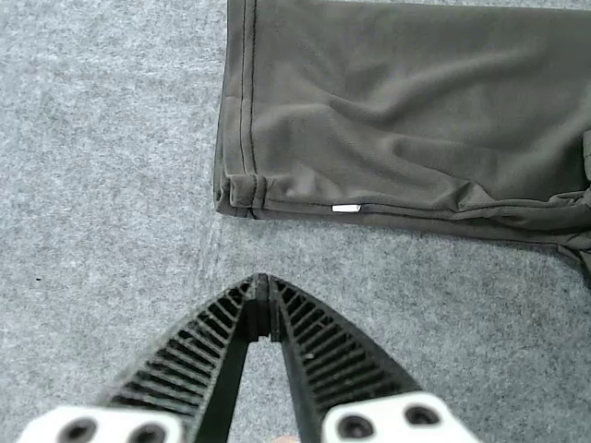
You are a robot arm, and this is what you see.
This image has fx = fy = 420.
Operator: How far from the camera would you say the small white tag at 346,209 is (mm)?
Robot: About 251 mm from the camera.
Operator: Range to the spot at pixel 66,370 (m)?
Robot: 0.25 m from the camera.
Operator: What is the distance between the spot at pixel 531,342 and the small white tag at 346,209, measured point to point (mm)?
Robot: About 123 mm, straight-line.
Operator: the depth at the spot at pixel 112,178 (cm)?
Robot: The depth is 27 cm.
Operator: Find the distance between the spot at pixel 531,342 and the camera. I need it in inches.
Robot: 9 in or so.
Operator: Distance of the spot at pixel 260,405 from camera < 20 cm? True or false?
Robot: False
